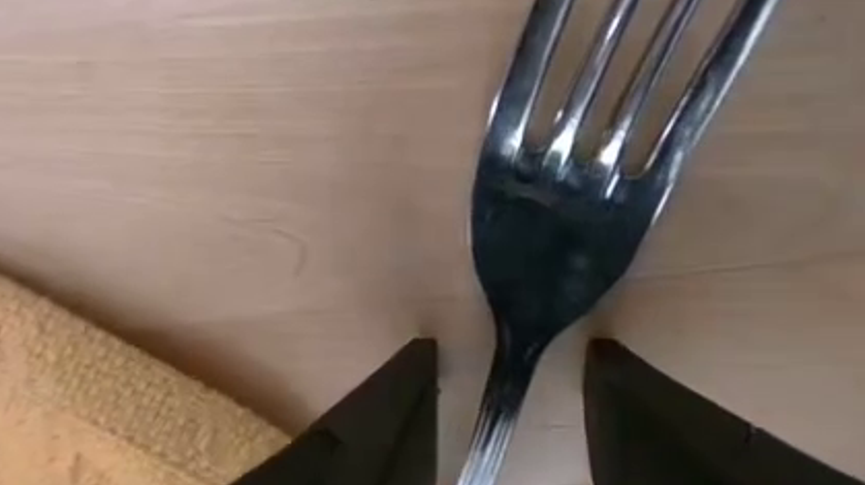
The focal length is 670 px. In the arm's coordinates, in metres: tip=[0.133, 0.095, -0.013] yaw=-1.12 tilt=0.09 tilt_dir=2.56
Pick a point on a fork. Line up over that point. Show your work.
Fork: at (570, 221)
Where the gripper would land: (519, 362)
Error right in the picture: about 0.006 m
Error up in the picture: about 0.027 m
Picture right, in the arm's axes = (cos(yaw), sin(yaw)) = (cos(-1.12), sin(-1.12)) = (0.436, -0.900)
Picture up, in the arm's axes = (-sin(yaw), cos(yaw)) = (0.900, 0.436)
Move = error right * picture right + error up * picture up = 0.006 * (0.436, -0.900) + 0.027 * (0.900, 0.436) = (0.027, 0.006) m
Goal = tip + move = (0.133, 0.095) + (0.027, 0.006) = (0.160, 0.101) m
Distance to move = sqrt(0.027^2 + 0.006^2) = 0.028 m
Lined up before the move (within 0.02 m)? 0.028 >= 0.02, so no
